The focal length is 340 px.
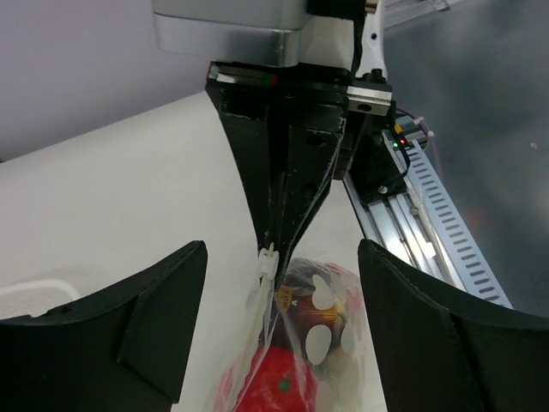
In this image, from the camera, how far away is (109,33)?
0.586 metres

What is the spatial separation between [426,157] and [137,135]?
54.2 cm

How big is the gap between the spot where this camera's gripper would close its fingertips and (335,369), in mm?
168

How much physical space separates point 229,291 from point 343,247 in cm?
17.5

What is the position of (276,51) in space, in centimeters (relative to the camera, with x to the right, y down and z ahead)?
(-0.1, -4.3, 9.3)

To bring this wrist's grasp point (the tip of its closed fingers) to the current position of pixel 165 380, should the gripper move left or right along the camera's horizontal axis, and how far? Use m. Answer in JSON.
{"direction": "left", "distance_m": 0.036}

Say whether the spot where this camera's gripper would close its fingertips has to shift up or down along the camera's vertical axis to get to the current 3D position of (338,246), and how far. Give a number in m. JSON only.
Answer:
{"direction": "down", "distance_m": 0.038}

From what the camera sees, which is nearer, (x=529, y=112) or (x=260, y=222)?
(x=260, y=222)

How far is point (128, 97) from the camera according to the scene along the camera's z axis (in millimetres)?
701

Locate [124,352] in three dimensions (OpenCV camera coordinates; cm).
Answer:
(-3.5, 3.3, 7.5)

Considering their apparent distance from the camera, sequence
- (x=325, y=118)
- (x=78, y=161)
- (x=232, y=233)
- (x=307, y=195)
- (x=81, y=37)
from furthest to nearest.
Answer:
(x=78, y=161)
(x=81, y=37)
(x=232, y=233)
(x=307, y=195)
(x=325, y=118)

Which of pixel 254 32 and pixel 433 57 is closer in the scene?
pixel 254 32

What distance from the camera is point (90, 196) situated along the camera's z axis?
0.623 m

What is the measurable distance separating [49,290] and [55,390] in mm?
498

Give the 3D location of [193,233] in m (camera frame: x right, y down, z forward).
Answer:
(-0.137, 0.043, 0.539)

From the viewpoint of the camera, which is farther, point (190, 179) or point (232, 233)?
point (190, 179)

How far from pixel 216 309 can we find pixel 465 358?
445mm

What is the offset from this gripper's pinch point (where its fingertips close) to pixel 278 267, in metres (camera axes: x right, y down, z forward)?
(-0.001, 0.017, 0.050)

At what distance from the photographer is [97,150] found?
0.677 meters

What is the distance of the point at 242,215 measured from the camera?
1.755ft

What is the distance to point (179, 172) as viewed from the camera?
604 mm

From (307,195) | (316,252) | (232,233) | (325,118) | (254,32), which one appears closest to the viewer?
(254,32)

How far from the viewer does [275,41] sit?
0.091m

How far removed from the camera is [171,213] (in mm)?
567

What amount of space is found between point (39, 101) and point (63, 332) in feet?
2.588

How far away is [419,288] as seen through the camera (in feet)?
0.308

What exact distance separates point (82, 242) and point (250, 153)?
1.773ft
